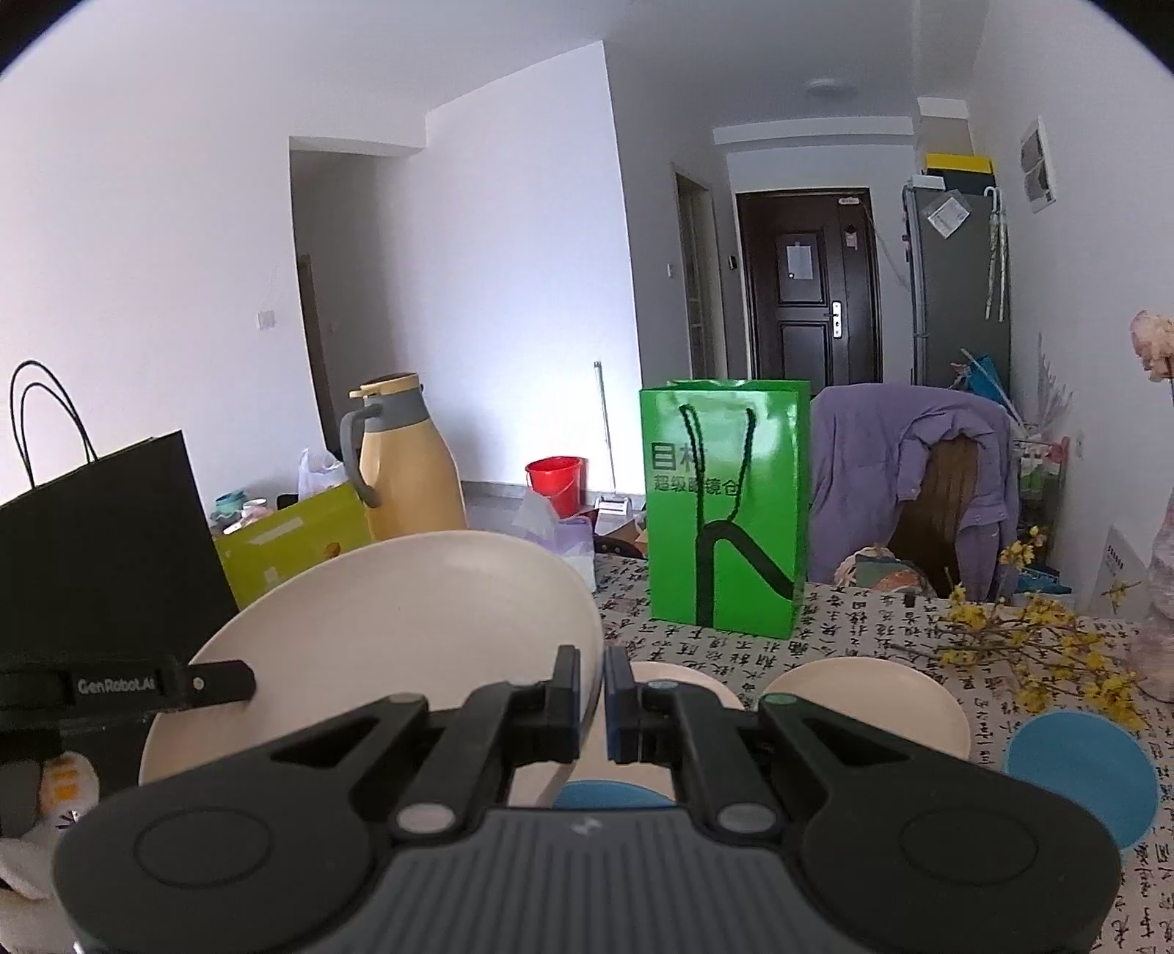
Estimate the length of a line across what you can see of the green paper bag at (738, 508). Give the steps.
True span: about 18.4 cm
Opposite edges: (647, 508), (808, 509)
Span in the image = sqrt((808 - 647)^2 + (509 - 508)^2) = 161 px
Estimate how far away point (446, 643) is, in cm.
21.2
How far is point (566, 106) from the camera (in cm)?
245.3
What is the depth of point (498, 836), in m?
0.052
